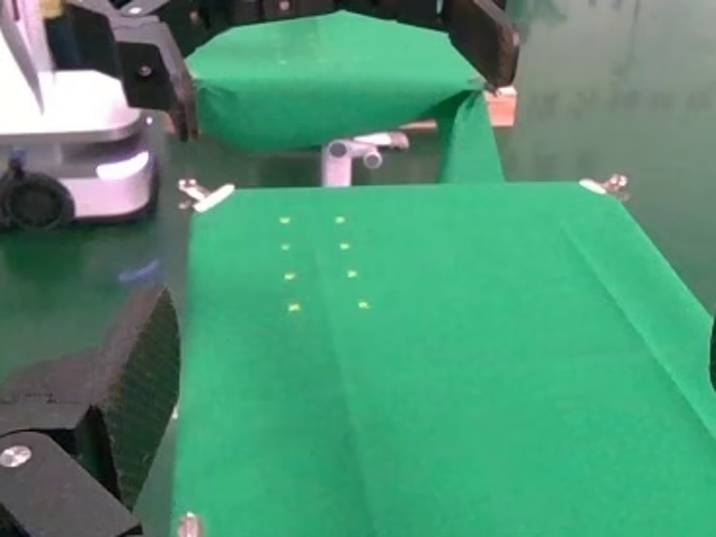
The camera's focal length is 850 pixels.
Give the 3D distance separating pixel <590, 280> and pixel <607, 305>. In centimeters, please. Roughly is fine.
5 cm
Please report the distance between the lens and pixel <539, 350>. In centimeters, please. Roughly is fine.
81 cm
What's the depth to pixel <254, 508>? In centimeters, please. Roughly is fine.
67 cm
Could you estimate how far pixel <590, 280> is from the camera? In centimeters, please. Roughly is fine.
90 cm
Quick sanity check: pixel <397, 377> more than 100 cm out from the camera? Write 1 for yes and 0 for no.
0
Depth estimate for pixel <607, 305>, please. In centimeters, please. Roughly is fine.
86 cm
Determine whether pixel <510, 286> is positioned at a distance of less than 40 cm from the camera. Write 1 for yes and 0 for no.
0
